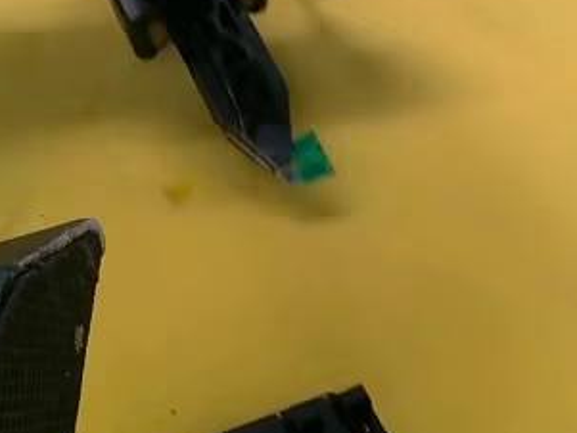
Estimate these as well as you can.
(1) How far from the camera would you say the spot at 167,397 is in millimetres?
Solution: 232 mm.
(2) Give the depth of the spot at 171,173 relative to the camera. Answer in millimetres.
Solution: 293 mm.
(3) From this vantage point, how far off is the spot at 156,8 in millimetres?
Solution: 296 mm.
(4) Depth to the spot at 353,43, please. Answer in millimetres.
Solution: 381 mm.
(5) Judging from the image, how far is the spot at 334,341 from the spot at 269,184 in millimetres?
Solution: 73 mm.
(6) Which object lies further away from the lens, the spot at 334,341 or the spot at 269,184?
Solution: The spot at 269,184.
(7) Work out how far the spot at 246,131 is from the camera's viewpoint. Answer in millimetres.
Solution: 287 mm.
